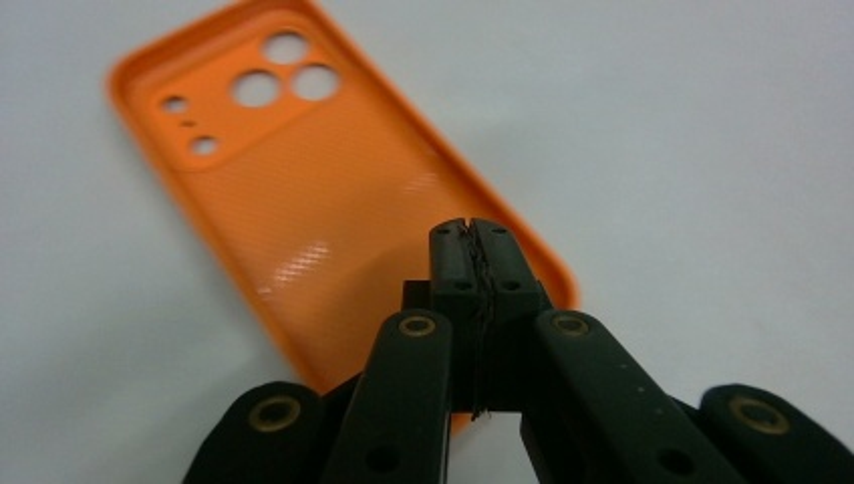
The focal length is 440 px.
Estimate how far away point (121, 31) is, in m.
0.163
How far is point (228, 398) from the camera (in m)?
0.116
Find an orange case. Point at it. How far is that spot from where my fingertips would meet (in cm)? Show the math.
Where the fingertips would meet: pixel (464, 271), depth ≈ 11.4 cm
Orange case: pixel (321, 190), depth ≈ 13.8 cm
Forward = object depth - fingertip depth = 13.8 - 11.4 = 2.4 cm
Right of the fingertips ≈ -4.3 cm
Down from the fingertips ≈ -2.4 cm
Distance = √(forward² + right² + down²) = √(2.4² + (-4.3)² + (-2.4)²) = 5.5 cm
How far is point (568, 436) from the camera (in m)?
0.062
